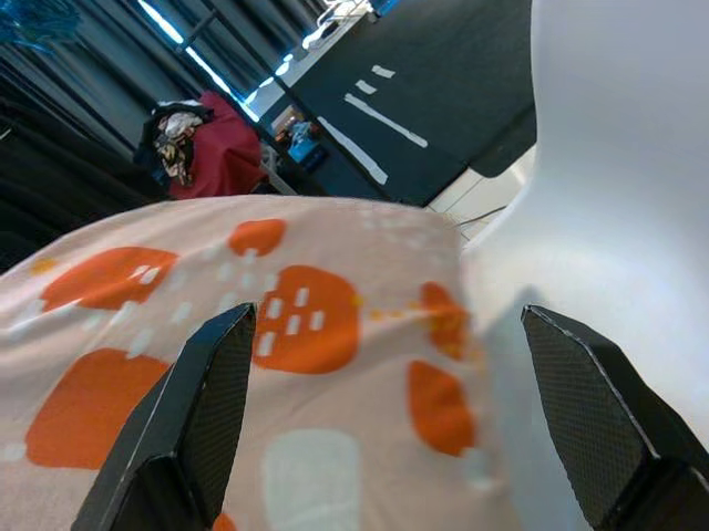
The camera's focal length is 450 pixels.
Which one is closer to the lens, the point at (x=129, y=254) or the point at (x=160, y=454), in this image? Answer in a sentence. It's the point at (x=160, y=454).
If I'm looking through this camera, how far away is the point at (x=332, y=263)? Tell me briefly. Looks like 302 millimeters.
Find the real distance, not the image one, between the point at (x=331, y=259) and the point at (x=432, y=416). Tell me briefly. Roughly 125 millimeters.
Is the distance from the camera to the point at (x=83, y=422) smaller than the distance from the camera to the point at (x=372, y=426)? yes
